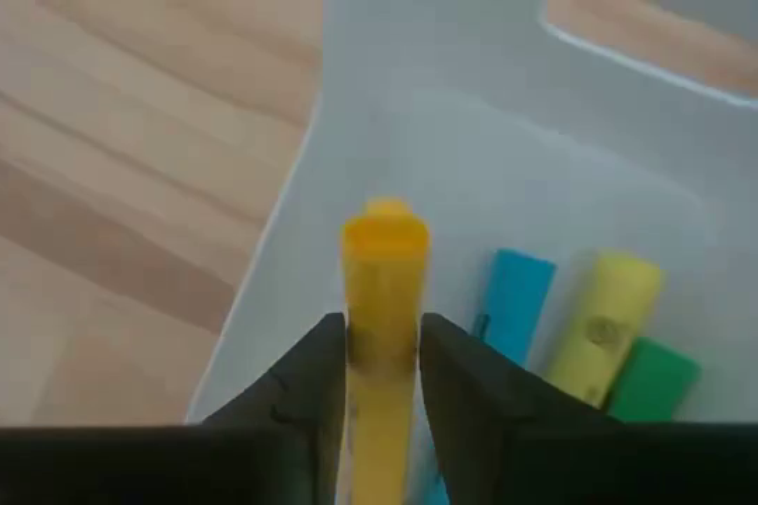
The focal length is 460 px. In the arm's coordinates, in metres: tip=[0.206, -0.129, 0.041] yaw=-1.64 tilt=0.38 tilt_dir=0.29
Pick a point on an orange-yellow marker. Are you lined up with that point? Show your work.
Orange-yellow marker: at (383, 303)
Where the gripper would land: (385, 332)
Gap right in the image ~ 0.000 m
Gap up in the image ~ 0.009 m
Image right, in the arm's axes = (cos(yaw), sin(yaw)) = (cos(-1.64), sin(-1.64)) = (-0.069, -0.998)
Image up, in the arm's axes = (-sin(yaw), cos(yaw)) = (0.998, -0.069)
Move = gap right * image right + gap up * image up = 0.000 * (-0.069, -0.998) + 0.009 * (0.998, -0.069) = (0.009, -0.001) m
Goal = tip + move = (0.206, -0.129) + (0.009, -0.001) = (0.215, -0.130) m
Length of the move = sqrt(0.009**2 + (-0.001)**2) = 0.009 m
Lined up (within 0.02 m)? 0.009 < 0.02, so yes
